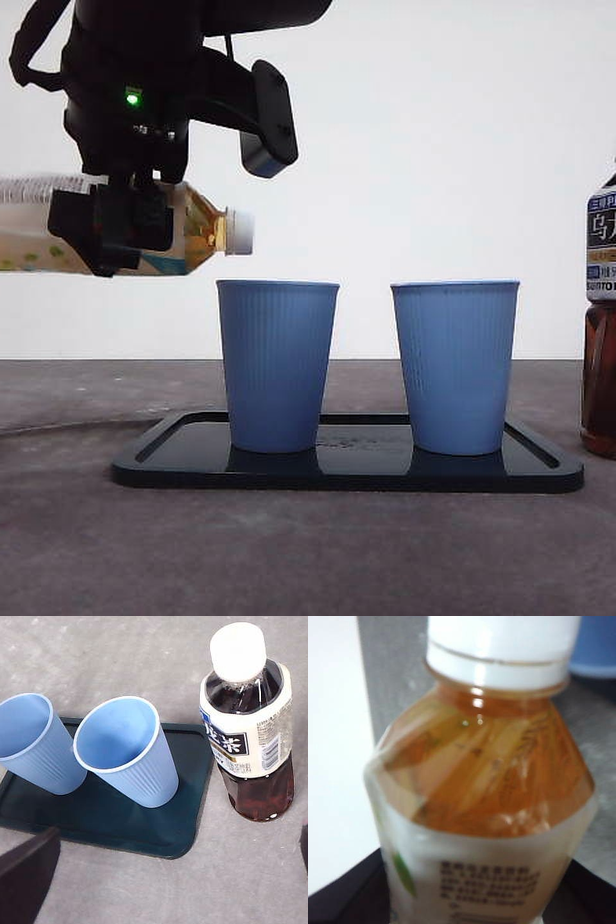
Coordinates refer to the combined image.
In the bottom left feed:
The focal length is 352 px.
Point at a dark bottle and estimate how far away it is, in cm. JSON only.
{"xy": [248, 734], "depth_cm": 22.4}
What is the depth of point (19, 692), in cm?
55.3
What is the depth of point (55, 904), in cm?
36.3
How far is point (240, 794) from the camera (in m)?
0.31
